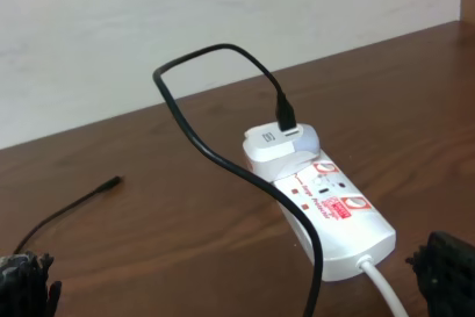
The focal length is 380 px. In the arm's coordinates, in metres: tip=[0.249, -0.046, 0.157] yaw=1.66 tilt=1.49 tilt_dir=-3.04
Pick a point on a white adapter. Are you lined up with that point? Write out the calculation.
White adapter: pixel (288, 159)
Spot straight below the gripper: below the image
Offset right in the image: about 0.039 m
Offset up in the image: about 0.226 m
Image right, in the arm's axes = (cos(yaw), sin(yaw)) = (cos(1.66), sin(1.66)) = (-0.089, 0.996)
Image up, in the arm's axes = (-sin(yaw), cos(yaw)) = (-0.996, -0.089)
Move = offset right * image right + offset up * image up = 0.039 * (-0.089, 0.996) + 0.226 * (-0.996, -0.089) = (-0.229, 0.019) m
Goal = tip + move = (0.249, -0.046) + (-0.229, 0.019) = (0.020, -0.027) m
Distance to move = sqrt((-0.229)^2 + 0.019^2) = 0.230 m
Lined up (within 0.02 m)? 0.230 >= 0.02, so no
